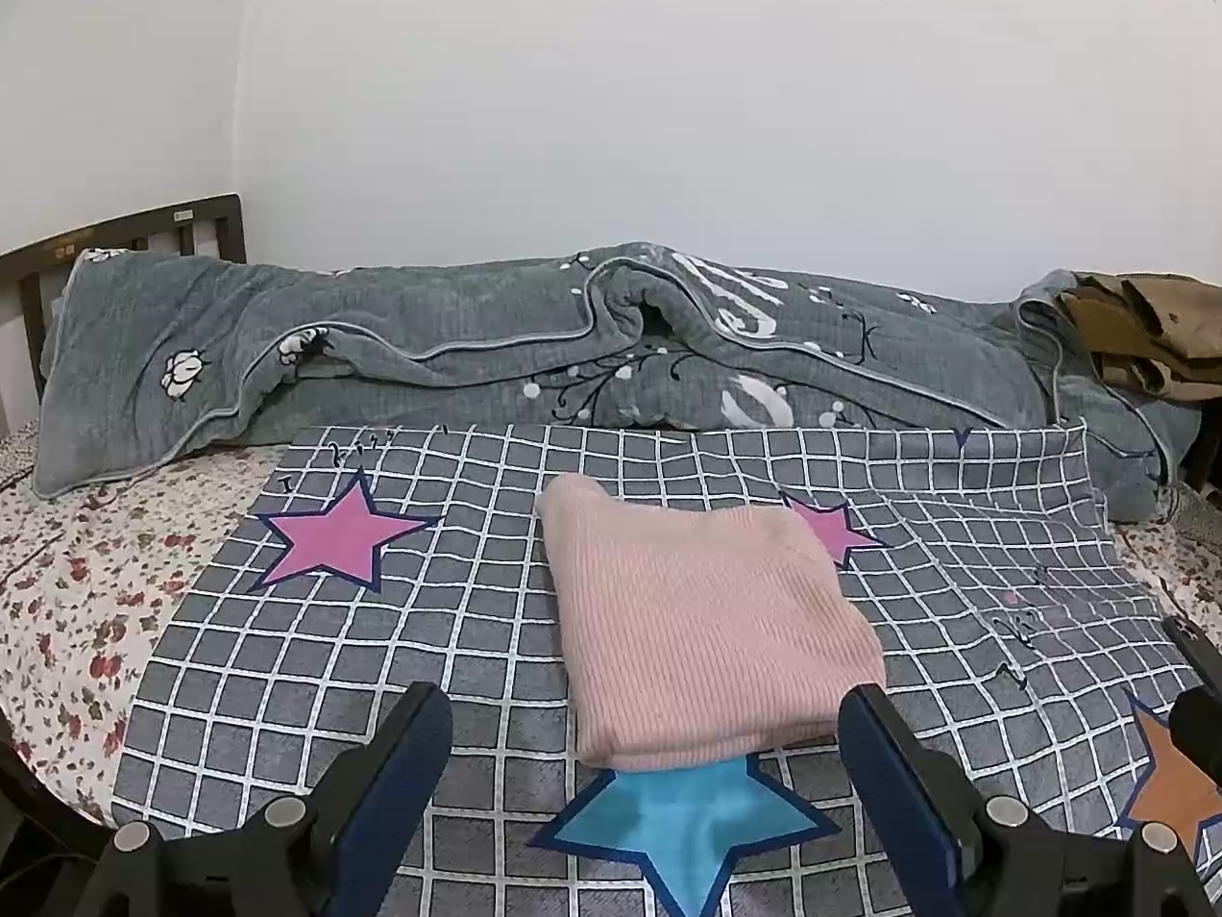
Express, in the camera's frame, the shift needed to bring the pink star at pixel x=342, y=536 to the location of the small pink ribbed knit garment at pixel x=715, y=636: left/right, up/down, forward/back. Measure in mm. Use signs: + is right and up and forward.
+315, -59, -133
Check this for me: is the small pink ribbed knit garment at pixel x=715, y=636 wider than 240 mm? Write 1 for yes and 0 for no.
0
